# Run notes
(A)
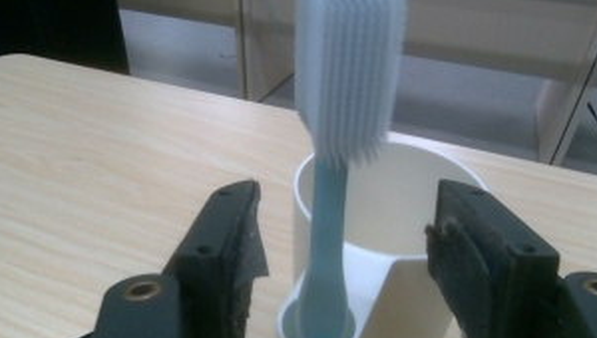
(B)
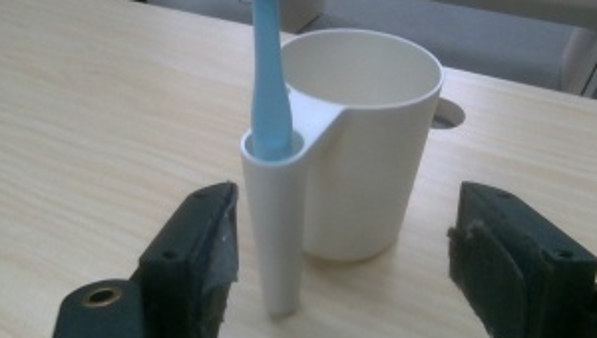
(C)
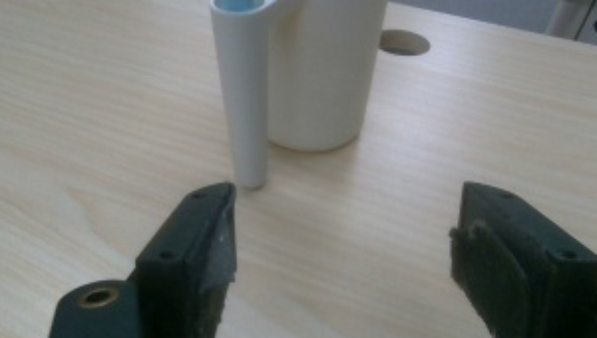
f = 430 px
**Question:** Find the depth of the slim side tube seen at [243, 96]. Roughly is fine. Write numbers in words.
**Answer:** one hundred eighty-five millimetres

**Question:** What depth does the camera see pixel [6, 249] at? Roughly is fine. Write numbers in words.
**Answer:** one hundred ninety-seven millimetres

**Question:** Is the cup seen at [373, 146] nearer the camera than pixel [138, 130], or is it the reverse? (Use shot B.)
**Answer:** the cup seen at [373, 146]

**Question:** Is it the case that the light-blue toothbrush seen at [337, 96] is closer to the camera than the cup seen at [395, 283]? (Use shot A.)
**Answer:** yes

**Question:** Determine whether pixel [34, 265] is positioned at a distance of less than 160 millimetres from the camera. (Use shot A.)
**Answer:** no

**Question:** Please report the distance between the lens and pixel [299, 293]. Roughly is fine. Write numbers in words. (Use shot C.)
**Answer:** one hundred eighty-four millimetres

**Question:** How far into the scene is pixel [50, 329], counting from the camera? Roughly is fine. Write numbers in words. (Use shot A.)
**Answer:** two hundred nineteen millimetres

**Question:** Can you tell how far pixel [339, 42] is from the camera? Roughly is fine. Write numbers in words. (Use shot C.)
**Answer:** two hundred five millimetres

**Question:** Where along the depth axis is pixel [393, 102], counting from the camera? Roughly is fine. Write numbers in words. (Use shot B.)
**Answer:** two hundred fourteen millimetres

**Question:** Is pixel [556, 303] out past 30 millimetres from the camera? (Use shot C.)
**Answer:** yes

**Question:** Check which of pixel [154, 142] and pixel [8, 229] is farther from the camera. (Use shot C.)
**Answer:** pixel [154, 142]

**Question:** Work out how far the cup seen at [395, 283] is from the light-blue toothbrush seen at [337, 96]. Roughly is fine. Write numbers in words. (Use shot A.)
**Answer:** eighty-nine millimetres

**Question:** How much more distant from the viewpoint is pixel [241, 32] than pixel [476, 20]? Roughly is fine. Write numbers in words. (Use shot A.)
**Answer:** three hundred five millimetres

